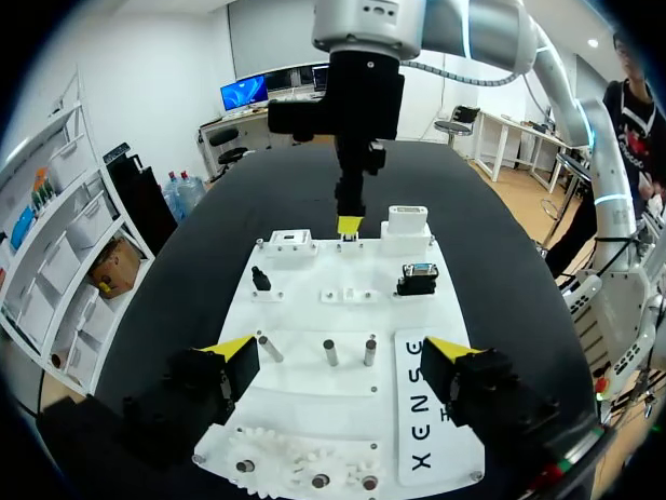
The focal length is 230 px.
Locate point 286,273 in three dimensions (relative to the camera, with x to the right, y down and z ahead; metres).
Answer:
(-0.056, 0.028, 0.268)

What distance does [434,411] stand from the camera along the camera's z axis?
0.137 m

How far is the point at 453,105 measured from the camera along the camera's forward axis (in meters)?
2.178

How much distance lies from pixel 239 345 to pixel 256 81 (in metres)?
3.160

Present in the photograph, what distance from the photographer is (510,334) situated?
0.579ft

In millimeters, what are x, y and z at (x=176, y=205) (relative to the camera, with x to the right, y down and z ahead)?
(-1366, -394, 1618)

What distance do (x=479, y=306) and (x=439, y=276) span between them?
60 millimetres

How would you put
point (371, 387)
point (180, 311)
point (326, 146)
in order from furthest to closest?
point (326, 146)
point (180, 311)
point (371, 387)

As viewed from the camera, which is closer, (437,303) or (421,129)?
(437,303)

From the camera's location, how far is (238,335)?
0.210m

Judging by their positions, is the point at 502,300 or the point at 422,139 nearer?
the point at 502,300

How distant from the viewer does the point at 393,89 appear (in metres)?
0.144

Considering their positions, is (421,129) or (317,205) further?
(421,129)

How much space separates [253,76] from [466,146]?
2.994m

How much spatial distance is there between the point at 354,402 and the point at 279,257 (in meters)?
0.197

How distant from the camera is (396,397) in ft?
0.501

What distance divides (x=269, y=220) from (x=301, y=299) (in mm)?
184

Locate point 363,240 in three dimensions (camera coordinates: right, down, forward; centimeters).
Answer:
(4.0, -1.3, 29.9)

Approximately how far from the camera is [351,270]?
26.3 cm

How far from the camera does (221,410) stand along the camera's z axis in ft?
0.202

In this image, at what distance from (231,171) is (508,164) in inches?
131.95

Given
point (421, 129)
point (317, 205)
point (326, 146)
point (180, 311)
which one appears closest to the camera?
point (180, 311)

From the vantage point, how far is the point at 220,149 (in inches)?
96.11
